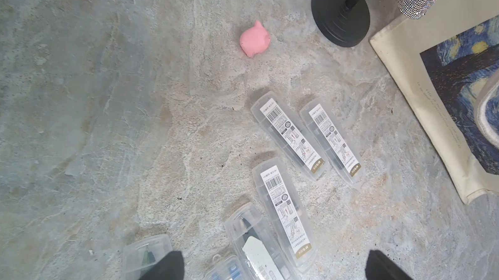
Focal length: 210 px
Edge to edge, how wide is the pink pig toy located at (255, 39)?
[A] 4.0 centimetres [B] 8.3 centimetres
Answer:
[A]
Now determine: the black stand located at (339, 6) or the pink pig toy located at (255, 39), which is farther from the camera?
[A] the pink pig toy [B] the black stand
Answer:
[B]
